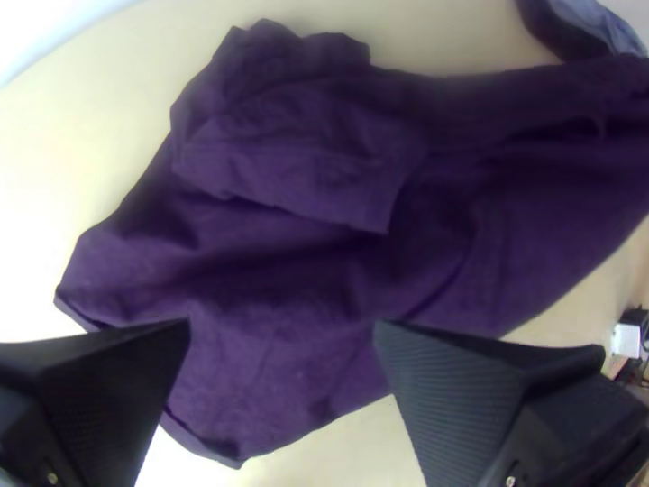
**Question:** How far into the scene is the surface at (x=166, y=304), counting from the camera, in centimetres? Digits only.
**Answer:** 20.8

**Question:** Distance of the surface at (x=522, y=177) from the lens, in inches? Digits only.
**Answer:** 10.1

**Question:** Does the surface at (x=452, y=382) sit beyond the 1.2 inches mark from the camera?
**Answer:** Yes.

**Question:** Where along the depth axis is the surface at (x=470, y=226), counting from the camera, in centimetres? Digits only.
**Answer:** 23.6

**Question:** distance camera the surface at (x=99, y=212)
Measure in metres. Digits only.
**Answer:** 0.241

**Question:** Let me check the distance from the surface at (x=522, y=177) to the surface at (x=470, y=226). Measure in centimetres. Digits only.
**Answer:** 9.2

